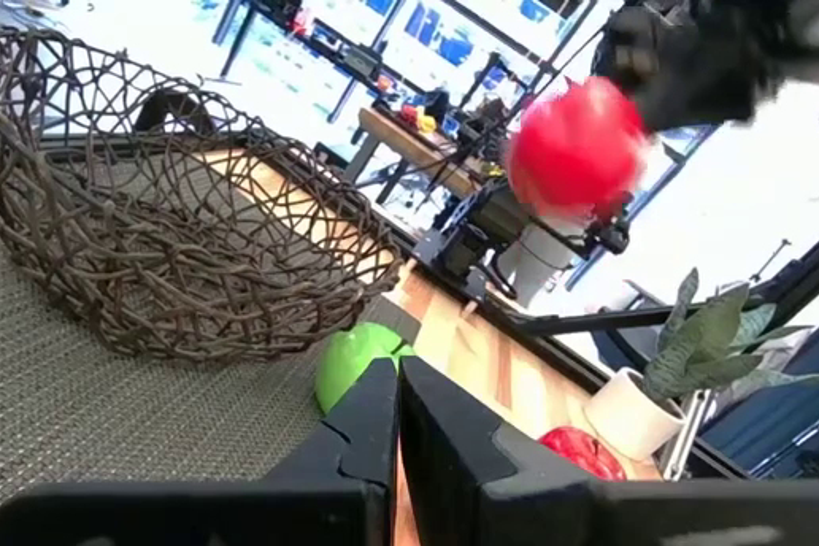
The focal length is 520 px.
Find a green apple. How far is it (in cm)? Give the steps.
Location: (362, 343)
Opposite edges: (317, 381), (393, 334)
Size in the image = √((393 - 317)² + (381 - 334)²) = 89 px
Real size ≈ 6.7 cm
Depth = focal length × real size / size in the image = 520 × 6.7 / 89 = 39.1 cm
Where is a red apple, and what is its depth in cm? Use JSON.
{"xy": [588, 451], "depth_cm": 41.0}
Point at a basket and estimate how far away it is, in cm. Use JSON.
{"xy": [181, 227], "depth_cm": 47.9}
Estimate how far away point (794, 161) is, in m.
3.324
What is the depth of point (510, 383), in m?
0.616
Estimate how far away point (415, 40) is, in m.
3.475
